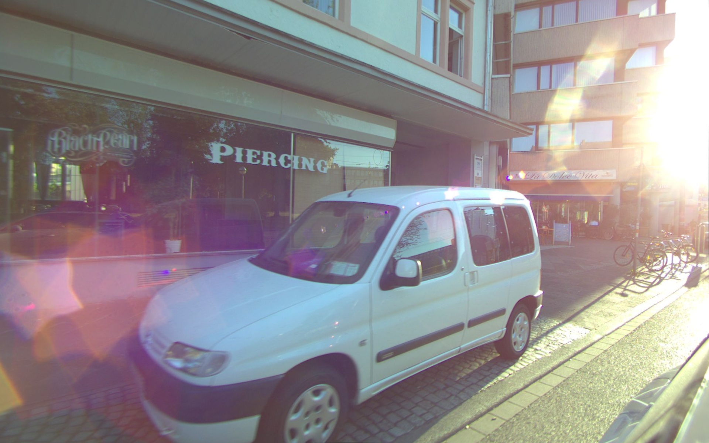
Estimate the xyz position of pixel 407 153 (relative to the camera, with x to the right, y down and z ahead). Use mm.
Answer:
(2094, -2252, 13345)

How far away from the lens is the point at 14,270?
4519 millimetres

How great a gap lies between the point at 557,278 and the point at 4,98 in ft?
43.0

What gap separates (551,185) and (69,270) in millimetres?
25607

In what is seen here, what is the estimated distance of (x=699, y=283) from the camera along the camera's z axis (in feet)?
28.9

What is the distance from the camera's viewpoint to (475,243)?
3.29m

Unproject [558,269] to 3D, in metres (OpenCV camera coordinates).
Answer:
(5.65, 1.35, 9.89)

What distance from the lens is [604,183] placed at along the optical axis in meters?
22.8

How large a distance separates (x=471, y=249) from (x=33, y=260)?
17.0 feet

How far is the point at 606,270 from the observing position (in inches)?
399

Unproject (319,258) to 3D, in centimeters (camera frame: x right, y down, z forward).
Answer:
(-32, 41, 381)

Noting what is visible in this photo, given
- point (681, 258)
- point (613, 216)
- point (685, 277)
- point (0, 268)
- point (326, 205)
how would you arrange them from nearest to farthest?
point (326, 205), point (0, 268), point (685, 277), point (681, 258), point (613, 216)

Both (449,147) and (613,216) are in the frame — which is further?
(613,216)

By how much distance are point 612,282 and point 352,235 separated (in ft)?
26.9

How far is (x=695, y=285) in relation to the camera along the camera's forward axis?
338 inches

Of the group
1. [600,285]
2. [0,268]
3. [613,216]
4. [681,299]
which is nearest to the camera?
[0,268]

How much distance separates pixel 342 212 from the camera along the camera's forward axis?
307 centimetres

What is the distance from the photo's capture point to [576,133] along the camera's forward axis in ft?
78.3

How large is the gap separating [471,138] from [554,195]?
15518mm

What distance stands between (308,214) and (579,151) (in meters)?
25.2

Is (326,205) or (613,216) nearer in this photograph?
(326,205)

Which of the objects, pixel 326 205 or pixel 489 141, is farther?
pixel 489 141

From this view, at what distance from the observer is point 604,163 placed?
22.8m
